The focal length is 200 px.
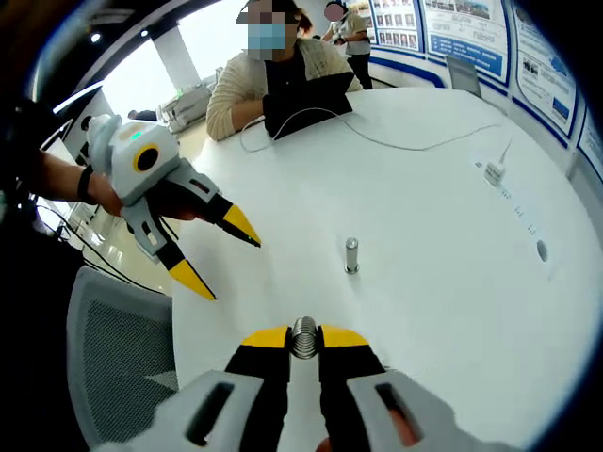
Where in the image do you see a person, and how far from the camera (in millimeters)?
(282, 75), 499 millimeters

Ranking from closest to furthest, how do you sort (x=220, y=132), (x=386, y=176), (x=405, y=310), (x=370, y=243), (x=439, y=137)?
(x=405, y=310)
(x=370, y=243)
(x=386, y=176)
(x=439, y=137)
(x=220, y=132)

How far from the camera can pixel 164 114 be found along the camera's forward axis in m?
2.745

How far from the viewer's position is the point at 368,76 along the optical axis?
165.2 cm

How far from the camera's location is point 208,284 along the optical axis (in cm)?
24.3

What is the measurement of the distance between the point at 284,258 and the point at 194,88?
4.469 meters

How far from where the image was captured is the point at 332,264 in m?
0.226

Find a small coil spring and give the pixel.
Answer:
(302,338)

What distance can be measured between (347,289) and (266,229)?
0.139 metres

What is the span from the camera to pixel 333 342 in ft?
0.272

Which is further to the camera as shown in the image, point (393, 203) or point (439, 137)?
point (439, 137)

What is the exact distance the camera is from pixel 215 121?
475 millimetres

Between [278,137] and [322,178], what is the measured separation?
0.643ft

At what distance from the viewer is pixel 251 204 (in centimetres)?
31.1

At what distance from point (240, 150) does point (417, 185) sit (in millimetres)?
394

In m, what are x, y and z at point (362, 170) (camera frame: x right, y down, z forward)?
(0.092, -0.102, 0.304)

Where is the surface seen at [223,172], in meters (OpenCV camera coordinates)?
(-0.178, -0.131, 0.390)

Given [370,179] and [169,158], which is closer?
[169,158]

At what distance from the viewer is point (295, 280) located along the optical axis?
225mm
